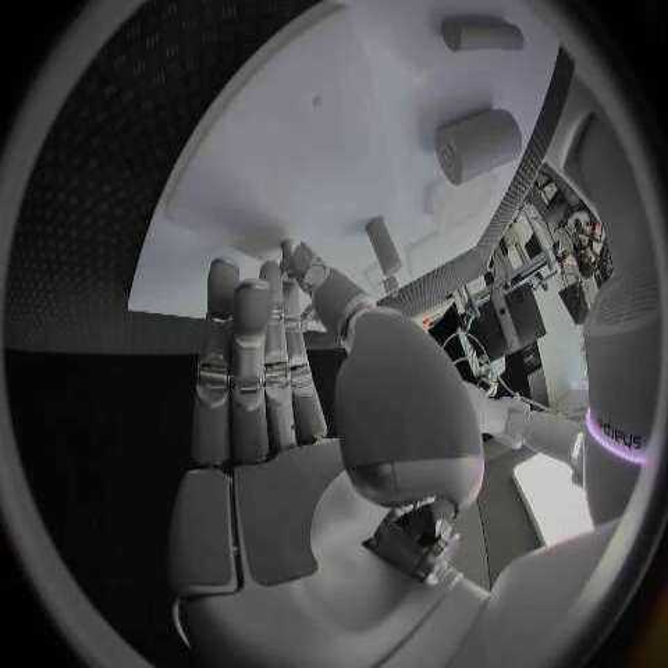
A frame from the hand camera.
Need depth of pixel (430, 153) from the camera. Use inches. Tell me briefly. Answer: From where the picture was taken, pixel (430, 153) is about 4.2 in away.
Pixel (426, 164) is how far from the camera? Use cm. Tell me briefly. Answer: The depth of pixel (426, 164) is 11.6 cm.
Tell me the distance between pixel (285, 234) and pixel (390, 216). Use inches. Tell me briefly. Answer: Measured in 3D, the distance from pixel (285, 234) to pixel (390, 216) is 4.1 in.
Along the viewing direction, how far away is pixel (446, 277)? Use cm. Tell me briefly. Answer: Pixel (446, 277) has a depth from the camera of 44.1 cm.
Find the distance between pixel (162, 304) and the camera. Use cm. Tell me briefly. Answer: The estimated depth of pixel (162, 304) from the camera is 13.8 cm.
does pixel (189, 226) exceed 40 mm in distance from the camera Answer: yes
